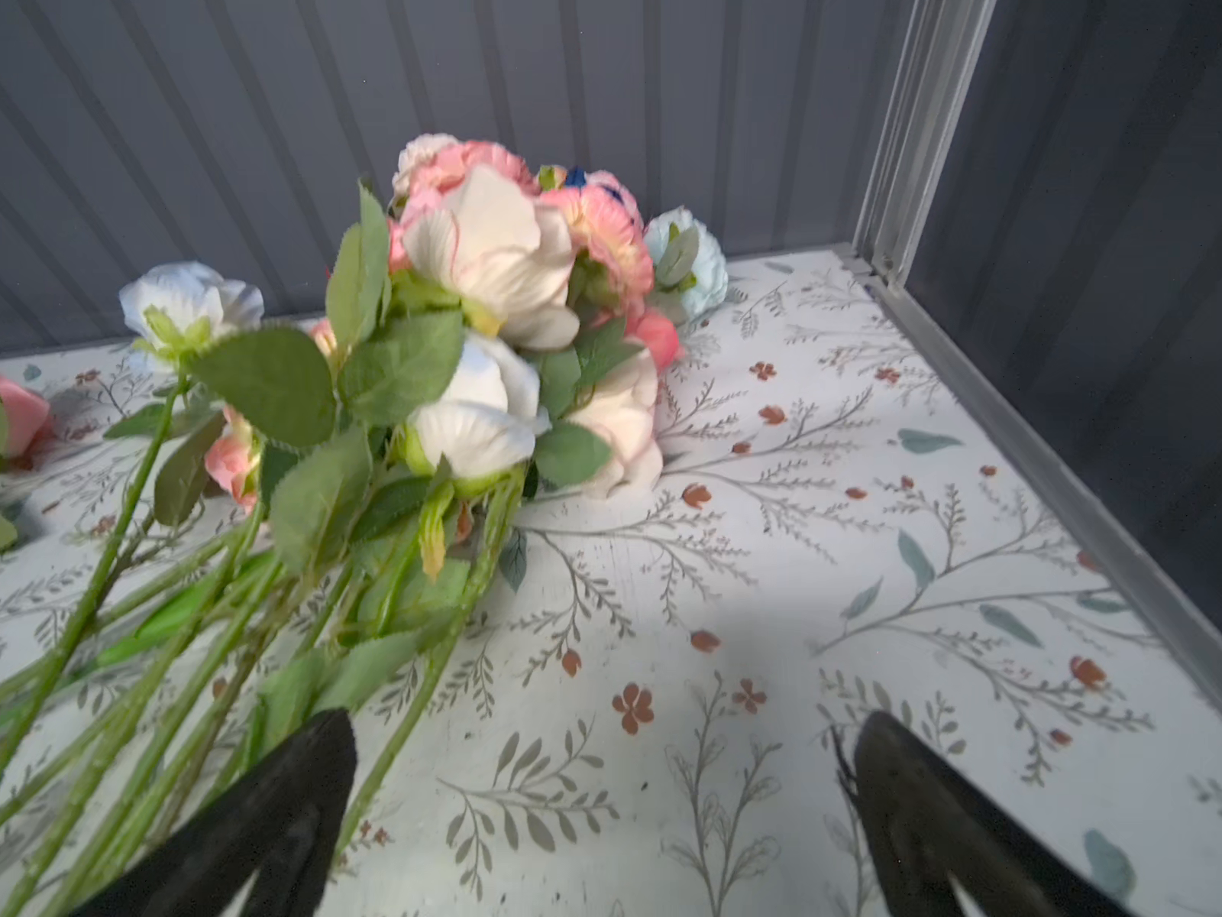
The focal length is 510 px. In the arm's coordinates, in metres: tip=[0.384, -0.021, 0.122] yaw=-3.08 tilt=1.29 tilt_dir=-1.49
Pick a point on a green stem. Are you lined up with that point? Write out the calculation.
Green stem: at (143, 772)
Going straight down, the gripper lands at: (622, 873)
Gap right in the picture ~ -0.181 m
Gap up in the picture ~ 0.031 m
Picture right, in the arm's axes = (cos(yaw), sin(yaw)) = (cos(-3.08), sin(-3.08)) = (-0.998, -0.062)
Picture up, in the arm's axes = (-sin(yaw), cos(yaw)) = (0.062, -0.998)
Move = gap right * picture right + gap up * picture up = -0.181 * (-0.998, -0.062) + 0.031 * (0.062, -0.998) = (0.183, -0.020) m
Target = tip + move = (0.384, -0.021) + (0.183, -0.020) = (0.567, -0.041) m
Length of the move = sqrt(0.183**2 + (-0.020)**2) = 0.184 m
Lined up (within 0.02 m)? 0.184 >= 0.02, so no
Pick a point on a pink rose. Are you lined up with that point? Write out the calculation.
Pink rose: at (27, 409)
Going straight down, the gripper lands at: (622, 873)
Gap right in the picture ~ -0.374 m
Gap up in the picture ~ 0.226 m
Picture right, in the arm's axes = (cos(yaw), sin(yaw)) = (cos(-3.08), sin(-3.08)) = (-0.998, -0.062)
Picture up, in the arm's axes = (-sin(yaw), cos(yaw)) = (0.062, -0.998)
Move = gap right * picture right + gap up * picture up = -0.374 * (-0.998, -0.062) + 0.226 * (0.062, -0.998) = (0.387, -0.202) m
Target = tip + move = (0.384, -0.021) + (0.387, -0.202) = (0.771, -0.223) m
Length of the move = sqrt(0.387**2 + (-0.202)**2) = 0.437 m
Lined up (within 0.02 m)? 0.437 >= 0.02, so no
